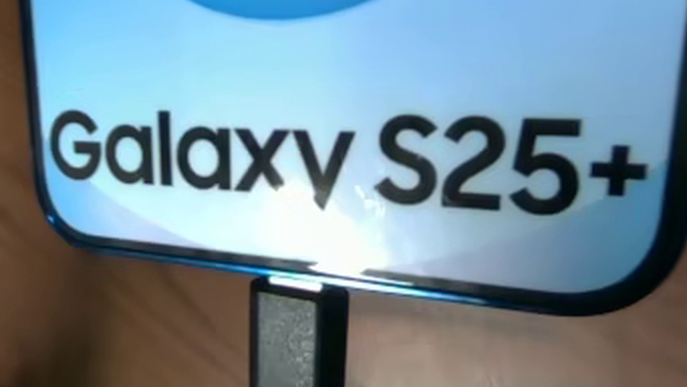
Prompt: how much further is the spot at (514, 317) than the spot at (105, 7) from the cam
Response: 0.189 m.

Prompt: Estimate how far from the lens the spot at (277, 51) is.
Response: 0.067 m.

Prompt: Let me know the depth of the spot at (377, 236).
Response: 0.067 m.

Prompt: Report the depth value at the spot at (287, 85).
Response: 0.067 m.

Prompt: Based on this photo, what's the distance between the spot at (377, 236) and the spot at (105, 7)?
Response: 0.039 m.

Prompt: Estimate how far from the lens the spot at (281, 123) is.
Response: 0.068 m.

